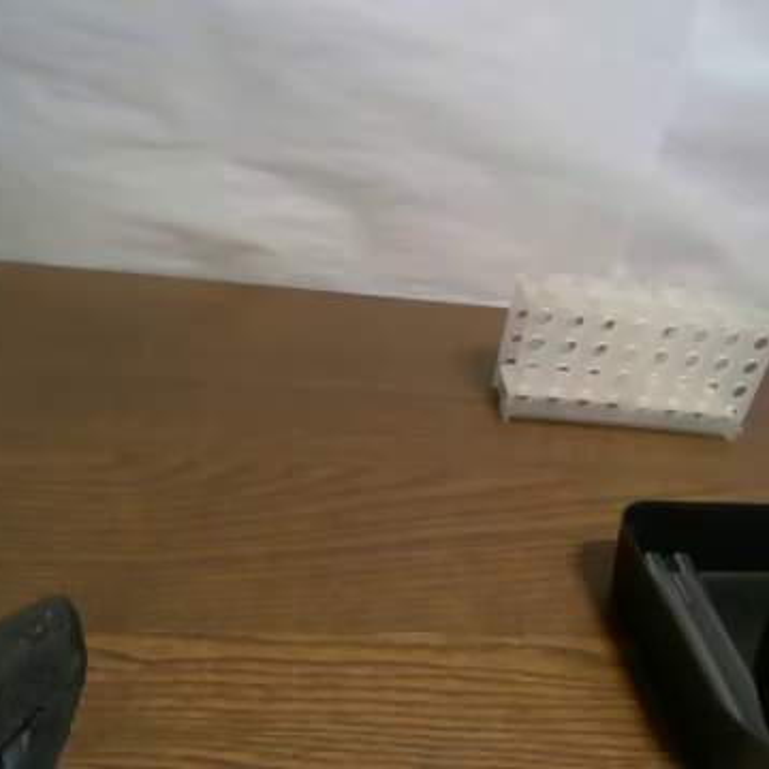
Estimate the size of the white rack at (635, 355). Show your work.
True span ≈ 19.1 cm
Opposite edges: (503, 344), (765, 366)
Span in the image = √((765 - 503)² + (366 - 344)²) = 263 px
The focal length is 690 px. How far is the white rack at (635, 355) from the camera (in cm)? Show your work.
Depth = focal length · true span / span in the image = 690 · 19.1 / 263 = 50.1 cm
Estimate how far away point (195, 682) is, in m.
0.281
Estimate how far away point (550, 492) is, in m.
0.428
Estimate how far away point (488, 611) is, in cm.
33.6
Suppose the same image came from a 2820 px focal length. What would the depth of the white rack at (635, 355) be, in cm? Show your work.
Depth = focal length · true span / span in the image = 2820 · 19.1 / 263 = 204.8 cm
